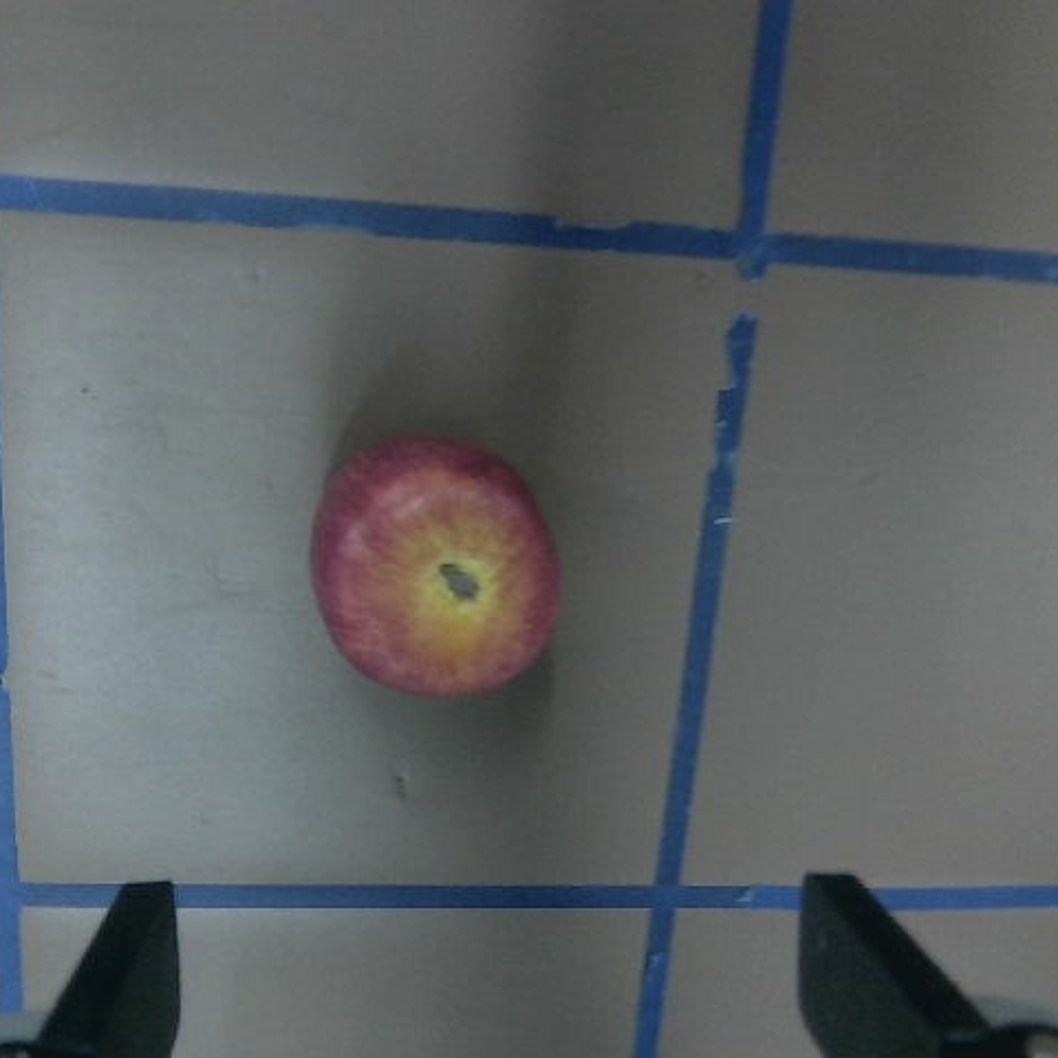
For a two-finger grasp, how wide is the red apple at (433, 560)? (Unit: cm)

6.9

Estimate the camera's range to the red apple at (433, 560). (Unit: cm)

27.9

